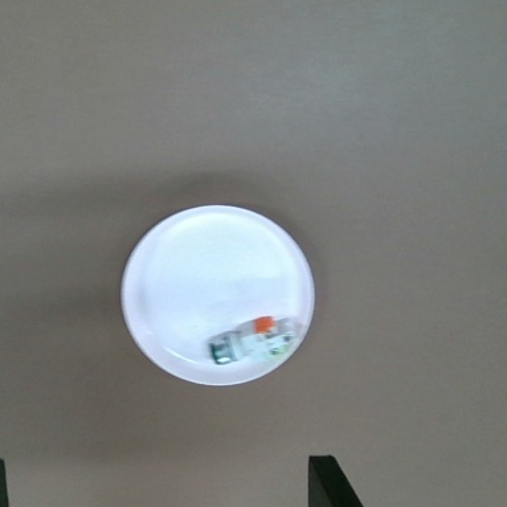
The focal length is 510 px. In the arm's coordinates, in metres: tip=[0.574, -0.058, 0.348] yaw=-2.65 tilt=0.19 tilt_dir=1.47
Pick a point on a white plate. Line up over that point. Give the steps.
White plate: at (216, 268)
Going straight down, the gripper lands at: (213, 245)
Error right in the image ≈ 0.003 m
Error up in the image ≈ -0.022 m
Image right, in the arm's axes = (cos(yaw), sin(yaw)) = (cos(-2.65), sin(-2.65)) = (-0.882, -0.472)
Image up, in the arm's axes = (-sin(yaw), cos(yaw)) = (0.472, -0.882)
Move = error right × image right + error up × image up = 0.003 × (-0.882, -0.472) + (-0.022) × (0.472, -0.882) = (-0.013, 0.018) m
New position = tip + move = (0.574, -0.058) + (-0.013, 0.018) = (0.561, -0.040) m
Length of the move = √((-0.013)² + 0.018²) = 0.022 m
Already lined up (within 0.02 m)? 0.022 ≥ 0.02, so no
